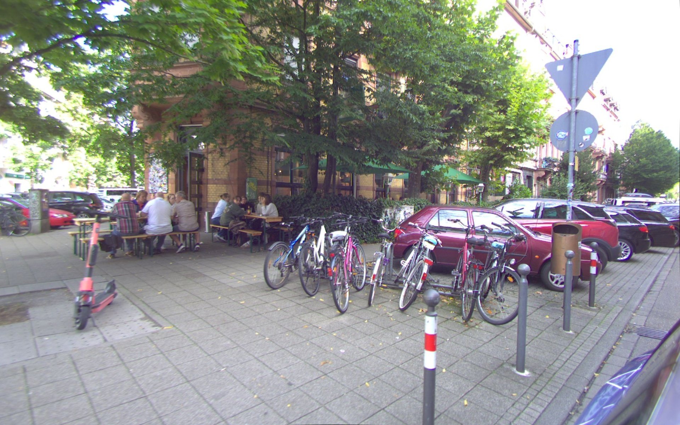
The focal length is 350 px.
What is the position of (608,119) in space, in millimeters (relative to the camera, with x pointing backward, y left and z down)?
(-55334, -43049, -13536)

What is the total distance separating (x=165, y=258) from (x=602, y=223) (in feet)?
30.8

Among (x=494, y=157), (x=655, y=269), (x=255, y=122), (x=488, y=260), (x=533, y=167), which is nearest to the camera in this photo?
(x=488, y=260)

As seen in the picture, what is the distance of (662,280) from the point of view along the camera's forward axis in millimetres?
7302

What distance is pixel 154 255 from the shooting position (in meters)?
7.45

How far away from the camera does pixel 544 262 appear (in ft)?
20.2

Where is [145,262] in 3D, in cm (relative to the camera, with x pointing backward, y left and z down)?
(-678, 367, 100)

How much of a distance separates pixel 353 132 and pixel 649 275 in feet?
24.3

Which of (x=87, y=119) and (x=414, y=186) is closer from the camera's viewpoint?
(x=414, y=186)

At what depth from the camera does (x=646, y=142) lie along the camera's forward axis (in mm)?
49889

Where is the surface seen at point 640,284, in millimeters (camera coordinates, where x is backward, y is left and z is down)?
(-6747, -5848, 1409)

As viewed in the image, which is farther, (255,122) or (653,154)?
(653,154)

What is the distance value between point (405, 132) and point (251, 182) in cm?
606

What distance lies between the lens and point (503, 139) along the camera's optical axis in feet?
53.3

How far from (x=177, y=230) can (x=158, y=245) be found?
506mm

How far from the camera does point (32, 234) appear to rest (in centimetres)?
1091

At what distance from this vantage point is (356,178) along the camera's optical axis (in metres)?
13.5

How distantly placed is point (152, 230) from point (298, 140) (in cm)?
358

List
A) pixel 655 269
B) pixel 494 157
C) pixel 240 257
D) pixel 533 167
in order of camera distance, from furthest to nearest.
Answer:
pixel 533 167 → pixel 494 157 → pixel 655 269 → pixel 240 257

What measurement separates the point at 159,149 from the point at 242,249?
284 centimetres

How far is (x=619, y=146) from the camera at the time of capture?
53.4 metres

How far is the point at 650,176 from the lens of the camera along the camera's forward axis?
51.0 m

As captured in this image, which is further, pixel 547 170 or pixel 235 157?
pixel 547 170
